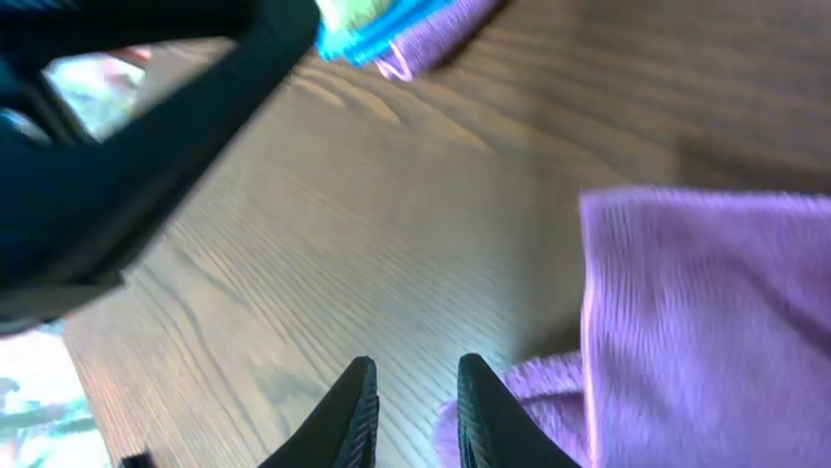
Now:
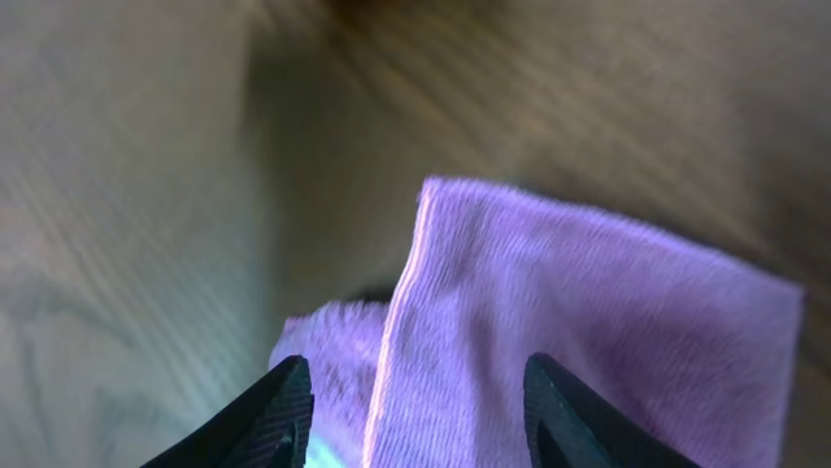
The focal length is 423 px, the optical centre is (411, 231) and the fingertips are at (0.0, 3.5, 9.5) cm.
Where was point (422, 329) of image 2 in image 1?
[626, 355]
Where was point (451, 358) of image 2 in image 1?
[668, 385]
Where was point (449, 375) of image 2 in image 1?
[673, 405]
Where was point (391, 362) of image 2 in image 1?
[599, 386]
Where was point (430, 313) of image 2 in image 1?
[628, 336]
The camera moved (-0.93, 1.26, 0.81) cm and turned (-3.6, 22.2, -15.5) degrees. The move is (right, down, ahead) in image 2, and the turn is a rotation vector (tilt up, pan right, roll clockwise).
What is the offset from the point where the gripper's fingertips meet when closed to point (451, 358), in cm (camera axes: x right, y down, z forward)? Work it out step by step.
Match in image 1: (668, 385)
Lens distortion: too large to triangulate
Depth ≈ 17.4 cm
Right of the camera = (x - centre x) · depth / focal length = (451 - 411) · 17.4 / 423 = 1.6 cm
Down from the camera = (y - centre y) · depth / focal length = (358 - 231) · 17.4 / 423 = 5.2 cm
From the fingertips = (right, down, depth) - fingertips = (1.6, 5.2, 17.4) - (0.0, 3.5, 9.5) = (1.6, 1.7, 7.9) cm
If I closed now, would that point be between the fingertips? no
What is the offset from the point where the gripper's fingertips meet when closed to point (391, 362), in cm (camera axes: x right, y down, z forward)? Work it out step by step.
Match in image 1: (599, 386)
Lens distortion: small
With the camera's turn undone = (599, 386) rotated by (3.6, -22.2, 15.5) degrees = (385, 366)
Shift in x = 385 - 391 = -6 px, too small to triangulate
Depth ≈ 17.4 cm
Right of the camera = (x - centre x) · depth / focal length = (391 - 411) · 17.4 / 423 = -0.8 cm
Down from the camera = (y - centre y) · depth / focal length = (362 - 231) · 17.4 / 423 = 5.4 cm
From the fingertips = (right, down, depth) - fingertips = (-0.8, 5.4, 17.4) - (0.0, 3.5, 9.5) = (-0.8, 1.9, 7.9) cm
If I closed now, would that point be between the fingertips? no
